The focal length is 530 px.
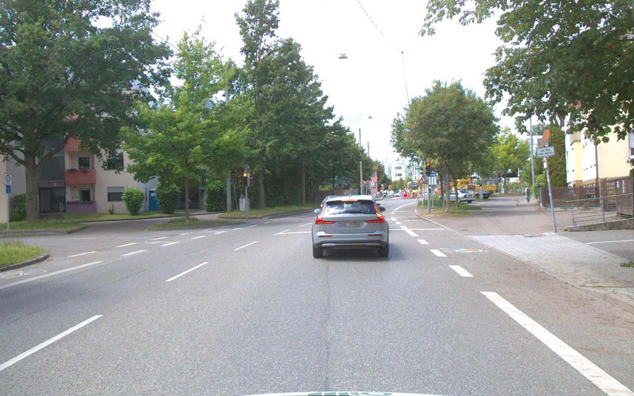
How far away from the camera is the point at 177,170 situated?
29791mm

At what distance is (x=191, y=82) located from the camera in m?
32.2

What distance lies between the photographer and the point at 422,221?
1044 inches

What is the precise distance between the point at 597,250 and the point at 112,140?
102 feet

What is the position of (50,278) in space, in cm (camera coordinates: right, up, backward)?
(-594, -175, -1164)

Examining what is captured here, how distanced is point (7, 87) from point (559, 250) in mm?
29429

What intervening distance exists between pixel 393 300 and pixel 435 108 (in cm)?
2340

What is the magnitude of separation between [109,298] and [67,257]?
9139 mm

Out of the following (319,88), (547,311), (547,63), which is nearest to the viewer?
(547,311)

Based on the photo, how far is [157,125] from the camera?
30.5 meters

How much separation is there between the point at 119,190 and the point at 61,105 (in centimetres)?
1548

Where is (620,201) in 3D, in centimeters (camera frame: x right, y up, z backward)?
(1298, -28, -2315)

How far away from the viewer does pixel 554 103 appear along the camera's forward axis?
1113 cm

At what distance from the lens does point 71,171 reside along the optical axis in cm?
4737

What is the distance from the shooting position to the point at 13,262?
13848mm

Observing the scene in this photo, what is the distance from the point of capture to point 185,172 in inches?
1218

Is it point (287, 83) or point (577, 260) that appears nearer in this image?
point (577, 260)

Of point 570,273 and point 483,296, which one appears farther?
point 570,273

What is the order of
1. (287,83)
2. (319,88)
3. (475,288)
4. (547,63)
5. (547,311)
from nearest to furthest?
(547,311) < (475,288) < (547,63) < (287,83) < (319,88)

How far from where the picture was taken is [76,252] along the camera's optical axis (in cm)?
1796

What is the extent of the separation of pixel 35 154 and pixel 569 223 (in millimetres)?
32049

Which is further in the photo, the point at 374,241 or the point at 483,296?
the point at 374,241

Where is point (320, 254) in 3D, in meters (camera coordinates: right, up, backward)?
(-0.04, -1.40, -13.02)
